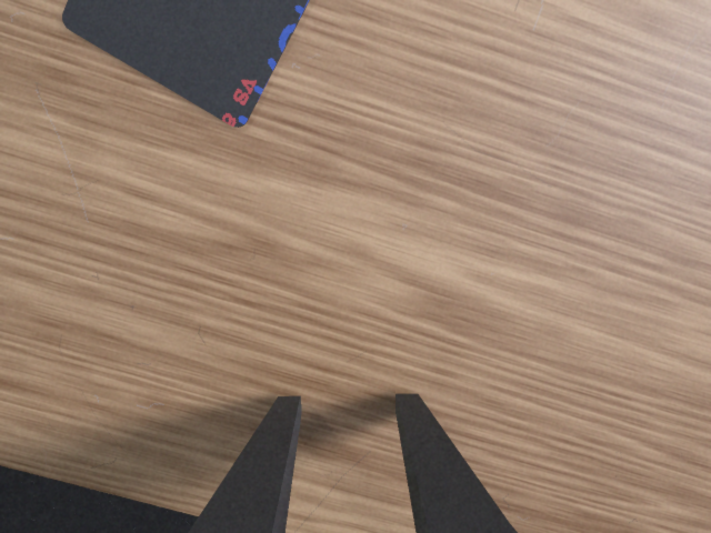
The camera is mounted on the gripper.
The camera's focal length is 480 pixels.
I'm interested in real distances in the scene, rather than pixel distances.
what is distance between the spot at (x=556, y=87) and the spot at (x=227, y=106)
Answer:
9.0 cm
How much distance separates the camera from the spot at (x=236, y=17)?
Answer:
12.5 cm
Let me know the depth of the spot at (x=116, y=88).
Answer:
13.0 cm
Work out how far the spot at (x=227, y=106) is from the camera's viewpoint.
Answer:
13.0 cm
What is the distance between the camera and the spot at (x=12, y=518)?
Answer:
33.1 cm
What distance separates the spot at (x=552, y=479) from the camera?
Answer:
15.9 cm
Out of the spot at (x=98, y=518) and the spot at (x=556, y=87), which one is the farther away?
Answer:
The spot at (x=98, y=518)
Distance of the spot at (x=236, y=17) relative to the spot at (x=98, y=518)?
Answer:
37.4 cm
